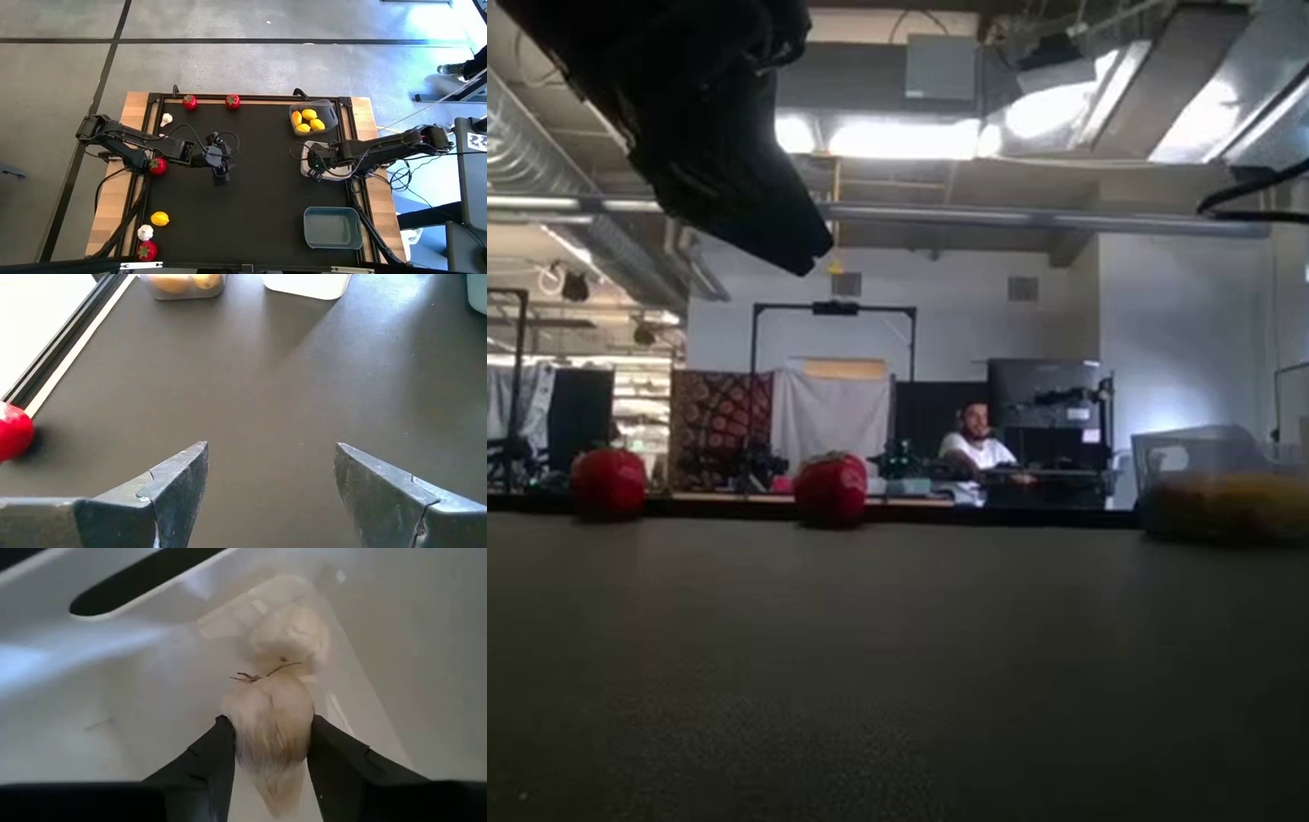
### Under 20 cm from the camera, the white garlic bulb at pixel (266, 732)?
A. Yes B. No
A

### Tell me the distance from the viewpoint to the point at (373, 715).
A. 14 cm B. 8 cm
A

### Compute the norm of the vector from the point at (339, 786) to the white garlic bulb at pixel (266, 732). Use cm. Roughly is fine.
3 cm.

